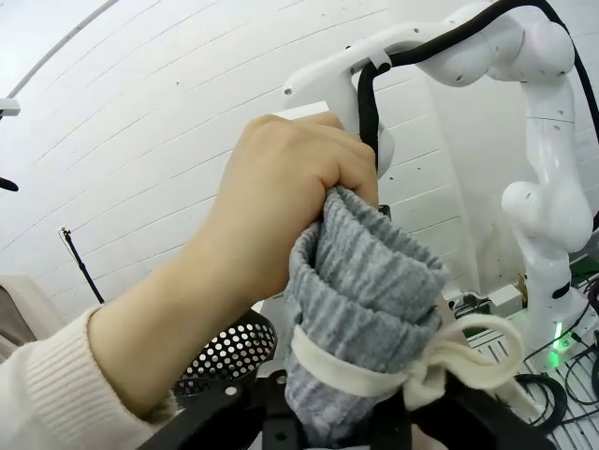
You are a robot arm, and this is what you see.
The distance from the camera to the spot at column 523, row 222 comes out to 0.58 meters.
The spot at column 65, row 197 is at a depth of 1.85 meters.
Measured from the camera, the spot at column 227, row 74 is 1.62 meters away.
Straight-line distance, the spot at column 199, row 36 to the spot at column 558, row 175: 1.73 meters.
